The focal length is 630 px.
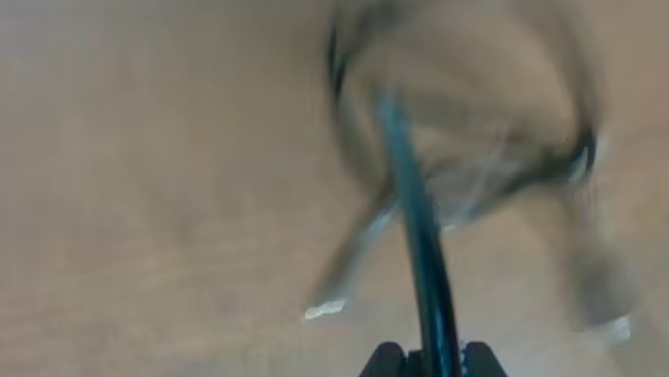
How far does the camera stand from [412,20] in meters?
0.366

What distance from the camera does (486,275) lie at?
33.5 cm

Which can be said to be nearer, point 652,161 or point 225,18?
point 652,161

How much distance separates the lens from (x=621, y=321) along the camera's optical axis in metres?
0.324

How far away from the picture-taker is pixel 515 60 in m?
0.356

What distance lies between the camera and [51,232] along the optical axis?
358 millimetres

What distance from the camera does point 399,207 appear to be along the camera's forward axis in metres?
0.344

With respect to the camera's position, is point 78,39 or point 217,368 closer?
point 217,368

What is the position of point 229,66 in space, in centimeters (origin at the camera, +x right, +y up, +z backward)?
(-5.8, 7.0, -36.8)

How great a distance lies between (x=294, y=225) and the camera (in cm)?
34.9

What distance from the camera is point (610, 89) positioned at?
34.9cm

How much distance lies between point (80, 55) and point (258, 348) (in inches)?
7.60

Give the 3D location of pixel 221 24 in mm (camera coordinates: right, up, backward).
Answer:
(-64, 96, -374)

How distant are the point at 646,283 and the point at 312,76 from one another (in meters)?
0.221

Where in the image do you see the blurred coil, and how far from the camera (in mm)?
[459, 116], 353 mm

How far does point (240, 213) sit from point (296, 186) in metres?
0.033

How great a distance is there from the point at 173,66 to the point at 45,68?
0.070 meters

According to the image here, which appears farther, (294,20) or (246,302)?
(294,20)

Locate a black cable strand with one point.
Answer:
(414, 232)
